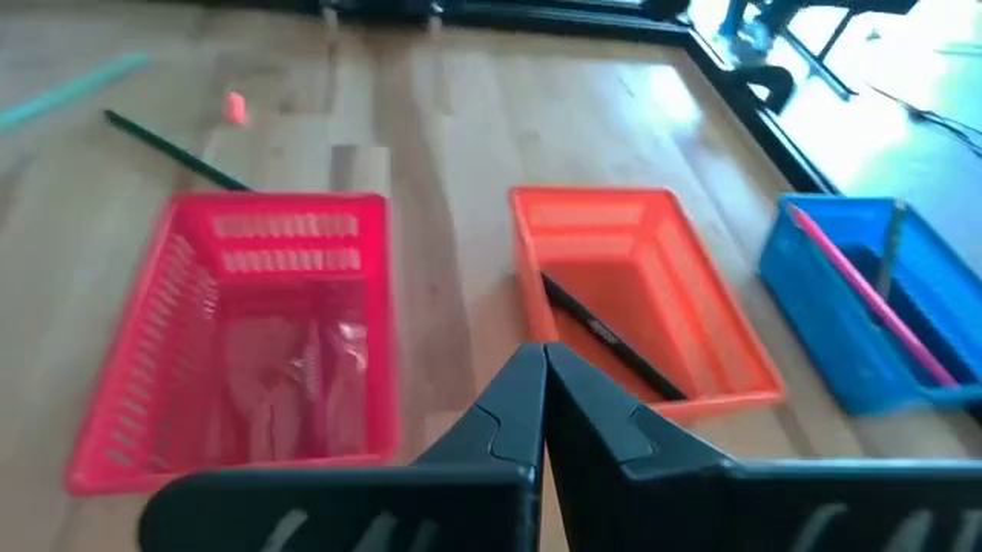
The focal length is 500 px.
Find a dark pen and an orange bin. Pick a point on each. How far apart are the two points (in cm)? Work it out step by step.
Dark pen: at (563, 301), depth ~ 31.6 cm
Orange bin: at (608, 238), depth ~ 34.2 cm
Difference in the image plane ~ 5.4 cm
Depth difference = 34.2 - 31.6 = 2.6 cm
Total distance = sqrt(difference in the image plane**2 + depth difference**2) = sqrt(5.4**2 + 2.6**2) = 6.0 cm
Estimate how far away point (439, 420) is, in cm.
26.1
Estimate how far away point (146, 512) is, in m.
0.035
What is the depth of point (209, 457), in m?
0.229
